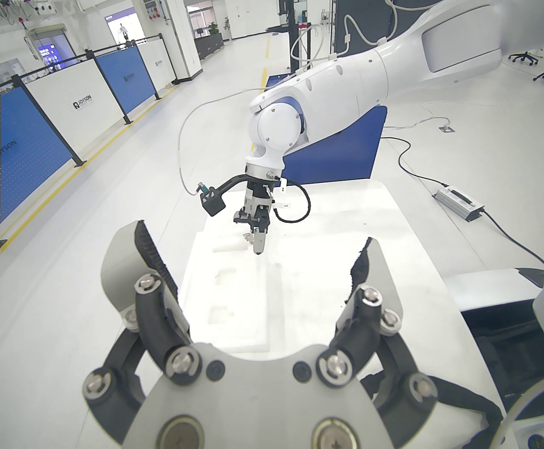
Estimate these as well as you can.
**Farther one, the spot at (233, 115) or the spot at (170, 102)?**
spot at (170, 102)

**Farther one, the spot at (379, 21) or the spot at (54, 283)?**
spot at (379, 21)

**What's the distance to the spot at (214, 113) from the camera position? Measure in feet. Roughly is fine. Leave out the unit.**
11

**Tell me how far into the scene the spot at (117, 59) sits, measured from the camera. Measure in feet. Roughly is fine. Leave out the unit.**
11

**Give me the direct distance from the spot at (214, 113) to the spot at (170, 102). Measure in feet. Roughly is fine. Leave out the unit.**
6

